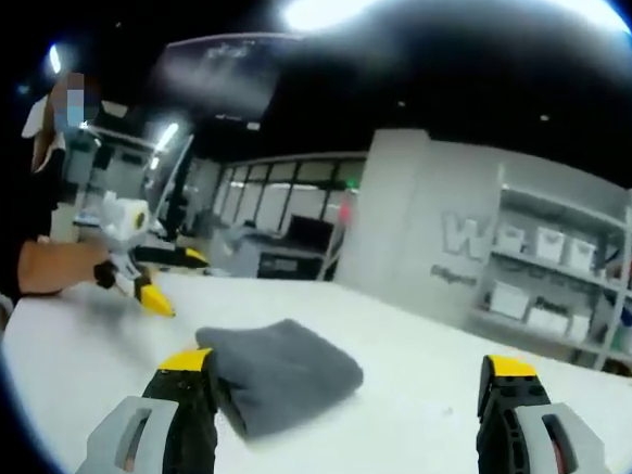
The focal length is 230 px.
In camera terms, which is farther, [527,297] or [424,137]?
[424,137]

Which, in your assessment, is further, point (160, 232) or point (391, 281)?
point (391, 281)

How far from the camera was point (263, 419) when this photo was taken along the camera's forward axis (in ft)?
0.55

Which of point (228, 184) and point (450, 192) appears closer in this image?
point (450, 192)

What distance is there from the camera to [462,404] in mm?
251

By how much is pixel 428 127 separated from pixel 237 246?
269.9 centimetres

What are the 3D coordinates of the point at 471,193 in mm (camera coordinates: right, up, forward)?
(1750, 530, 2157)

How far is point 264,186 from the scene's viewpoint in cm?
506.2

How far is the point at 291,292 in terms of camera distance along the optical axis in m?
0.77

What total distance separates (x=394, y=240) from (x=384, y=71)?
1.93 metres

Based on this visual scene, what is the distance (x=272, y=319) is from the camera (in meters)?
0.49

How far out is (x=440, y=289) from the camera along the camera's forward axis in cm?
221.3

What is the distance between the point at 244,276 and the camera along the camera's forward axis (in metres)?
2.21

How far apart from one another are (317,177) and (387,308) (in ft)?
11.87

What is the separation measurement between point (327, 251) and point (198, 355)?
2.78 meters

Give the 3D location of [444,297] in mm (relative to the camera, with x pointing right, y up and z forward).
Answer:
(1393, -655, 2164)

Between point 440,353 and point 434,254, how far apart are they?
2.10 metres

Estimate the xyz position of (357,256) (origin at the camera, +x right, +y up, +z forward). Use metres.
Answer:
(0.499, -0.233, 2.712)

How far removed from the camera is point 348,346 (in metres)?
0.45

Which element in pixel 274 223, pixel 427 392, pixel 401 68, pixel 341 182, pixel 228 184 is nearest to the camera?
pixel 427 392

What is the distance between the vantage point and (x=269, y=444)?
0.16 m

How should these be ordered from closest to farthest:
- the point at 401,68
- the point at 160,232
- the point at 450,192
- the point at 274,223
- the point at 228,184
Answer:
1. the point at 160,232
2. the point at 401,68
3. the point at 450,192
4. the point at 274,223
5. the point at 228,184

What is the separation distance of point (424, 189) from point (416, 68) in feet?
4.74
